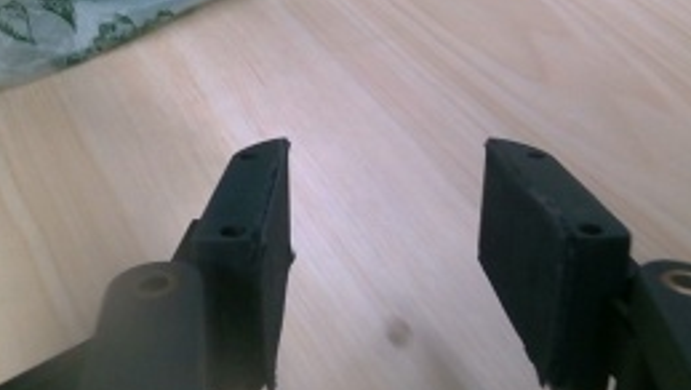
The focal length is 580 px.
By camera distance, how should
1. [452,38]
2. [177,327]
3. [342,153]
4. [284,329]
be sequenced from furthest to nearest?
[452,38], [342,153], [284,329], [177,327]

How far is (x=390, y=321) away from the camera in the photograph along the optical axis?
147 millimetres

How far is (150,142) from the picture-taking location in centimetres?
17.6

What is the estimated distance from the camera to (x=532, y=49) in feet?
0.623

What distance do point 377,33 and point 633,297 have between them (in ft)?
0.470

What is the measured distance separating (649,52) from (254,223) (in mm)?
165

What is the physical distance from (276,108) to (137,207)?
0.051 meters

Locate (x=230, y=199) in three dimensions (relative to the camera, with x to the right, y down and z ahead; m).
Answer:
(-0.017, 0.000, 0.084)

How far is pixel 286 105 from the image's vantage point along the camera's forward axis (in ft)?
0.597

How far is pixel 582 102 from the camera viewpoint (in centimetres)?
17.9

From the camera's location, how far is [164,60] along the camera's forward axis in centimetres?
19.3

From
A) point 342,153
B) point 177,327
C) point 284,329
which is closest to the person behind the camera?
point 177,327

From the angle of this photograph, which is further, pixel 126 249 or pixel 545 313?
pixel 126 249

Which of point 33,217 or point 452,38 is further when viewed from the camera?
point 452,38

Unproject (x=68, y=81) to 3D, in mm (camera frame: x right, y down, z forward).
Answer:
(-93, -38, 190)

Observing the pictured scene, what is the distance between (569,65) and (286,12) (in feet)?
0.322

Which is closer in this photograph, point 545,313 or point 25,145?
point 545,313

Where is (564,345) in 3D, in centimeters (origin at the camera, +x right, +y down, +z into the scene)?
(2.9, 2.0, 7.8)

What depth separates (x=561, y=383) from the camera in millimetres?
80

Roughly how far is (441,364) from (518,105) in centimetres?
8.3

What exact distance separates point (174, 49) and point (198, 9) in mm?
20

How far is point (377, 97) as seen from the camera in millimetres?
182

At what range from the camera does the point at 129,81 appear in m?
0.189
